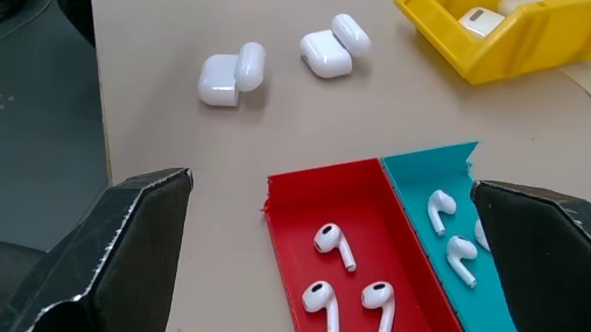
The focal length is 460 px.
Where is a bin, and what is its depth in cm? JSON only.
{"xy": [576, 36], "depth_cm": 38.9}
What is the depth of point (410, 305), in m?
0.26
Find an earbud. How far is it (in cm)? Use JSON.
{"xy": [319, 296], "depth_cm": 24.5}
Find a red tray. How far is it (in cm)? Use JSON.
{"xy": [352, 195], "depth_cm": 30.0}
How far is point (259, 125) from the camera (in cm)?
34.6
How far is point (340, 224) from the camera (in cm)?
28.8
